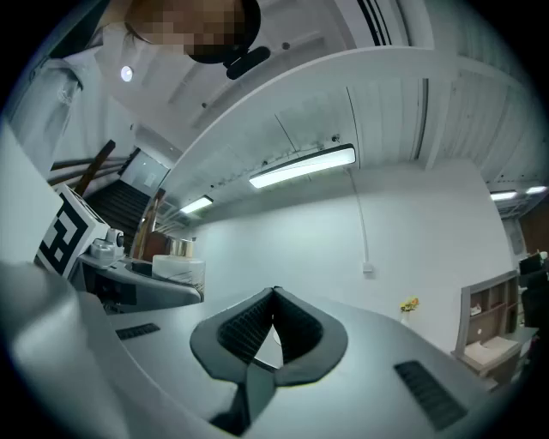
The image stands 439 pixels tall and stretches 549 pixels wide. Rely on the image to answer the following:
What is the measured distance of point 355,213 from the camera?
4.162 feet

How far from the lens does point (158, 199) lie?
204.5 centimetres

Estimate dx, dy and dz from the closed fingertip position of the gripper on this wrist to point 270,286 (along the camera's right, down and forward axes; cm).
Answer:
(-5.3, 71.7, 131.2)

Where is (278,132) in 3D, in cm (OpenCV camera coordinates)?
(2.6, -92.0, 120.7)

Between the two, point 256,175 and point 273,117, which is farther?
point 256,175

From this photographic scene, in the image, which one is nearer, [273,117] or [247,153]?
[273,117]

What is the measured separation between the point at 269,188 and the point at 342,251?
1423 mm

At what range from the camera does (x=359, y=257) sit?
107.8 cm

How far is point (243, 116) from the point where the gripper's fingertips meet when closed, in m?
1.275

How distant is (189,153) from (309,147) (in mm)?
1405

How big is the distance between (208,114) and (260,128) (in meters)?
0.748

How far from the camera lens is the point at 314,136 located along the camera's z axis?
3.945ft

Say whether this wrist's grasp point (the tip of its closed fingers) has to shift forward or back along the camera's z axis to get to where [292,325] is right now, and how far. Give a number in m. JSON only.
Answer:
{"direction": "back", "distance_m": 0.026}

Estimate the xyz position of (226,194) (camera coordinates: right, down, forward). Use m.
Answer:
(-0.925, -0.492, 2.310)

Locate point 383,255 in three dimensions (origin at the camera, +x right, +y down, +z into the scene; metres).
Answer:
(0.973, 0.321, 0.968)

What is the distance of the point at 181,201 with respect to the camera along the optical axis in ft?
8.618

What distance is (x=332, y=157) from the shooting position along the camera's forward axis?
3.373 feet

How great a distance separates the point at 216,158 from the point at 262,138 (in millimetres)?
715

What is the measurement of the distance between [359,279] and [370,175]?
119.3 cm

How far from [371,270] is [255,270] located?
131.5 centimetres

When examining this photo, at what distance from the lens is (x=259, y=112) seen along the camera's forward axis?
88.9cm

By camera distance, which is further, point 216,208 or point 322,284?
point 216,208

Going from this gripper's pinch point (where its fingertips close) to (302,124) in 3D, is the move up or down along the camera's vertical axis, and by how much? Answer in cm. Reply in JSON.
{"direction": "up", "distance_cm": 100.0}

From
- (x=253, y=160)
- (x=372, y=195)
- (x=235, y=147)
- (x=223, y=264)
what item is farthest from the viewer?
(x=223, y=264)

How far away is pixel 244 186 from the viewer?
6.824ft

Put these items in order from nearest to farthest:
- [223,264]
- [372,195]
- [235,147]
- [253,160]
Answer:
1. [372,195]
2. [235,147]
3. [253,160]
4. [223,264]

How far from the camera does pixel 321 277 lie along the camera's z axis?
46.86 inches
